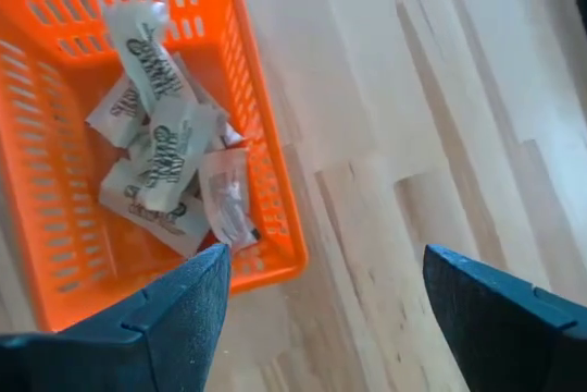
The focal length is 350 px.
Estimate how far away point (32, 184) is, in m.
0.152
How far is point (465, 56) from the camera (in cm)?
24.4
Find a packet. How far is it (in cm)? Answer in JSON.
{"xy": [223, 181], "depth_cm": 19.6}
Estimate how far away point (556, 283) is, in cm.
24.7
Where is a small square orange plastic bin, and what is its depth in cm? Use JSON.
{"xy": [45, 54], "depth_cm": 18.1}
